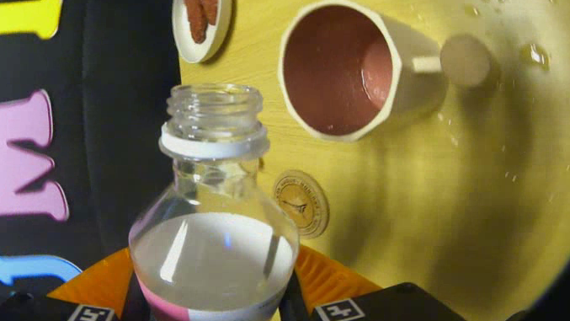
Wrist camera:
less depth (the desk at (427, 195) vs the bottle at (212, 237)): the bottle
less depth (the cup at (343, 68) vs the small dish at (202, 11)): the cup
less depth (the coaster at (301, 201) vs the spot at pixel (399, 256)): the spot at pixel (399, 256)
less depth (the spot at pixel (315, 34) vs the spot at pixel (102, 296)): the spot at pixel (102, 296)
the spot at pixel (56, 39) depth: 44 centimetres
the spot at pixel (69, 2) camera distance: 44 centimetres
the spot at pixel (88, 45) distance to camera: 50 centimetres
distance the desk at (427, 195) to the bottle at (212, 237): 19 centimetres
